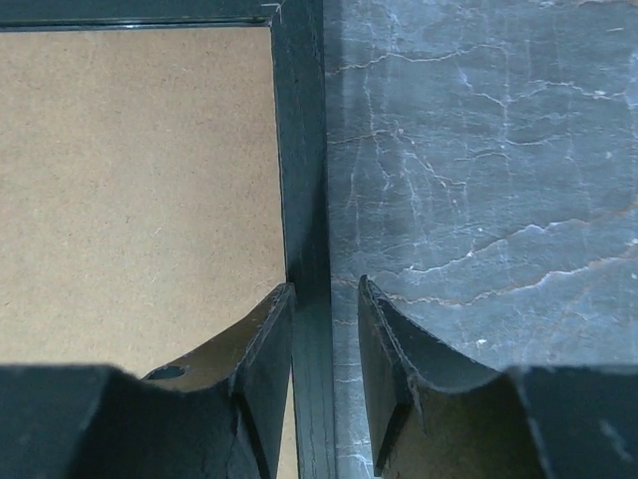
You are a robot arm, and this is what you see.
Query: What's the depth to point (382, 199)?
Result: 15.5 cm
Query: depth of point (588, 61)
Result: 14.1 cm
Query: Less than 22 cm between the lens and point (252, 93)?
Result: yes
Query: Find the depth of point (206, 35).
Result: 13.2 cm
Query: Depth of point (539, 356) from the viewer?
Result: 17.7 cm
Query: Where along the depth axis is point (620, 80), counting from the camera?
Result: 14.3 cm
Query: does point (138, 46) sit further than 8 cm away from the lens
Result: yes
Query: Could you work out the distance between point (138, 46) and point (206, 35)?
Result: 2.1 cm
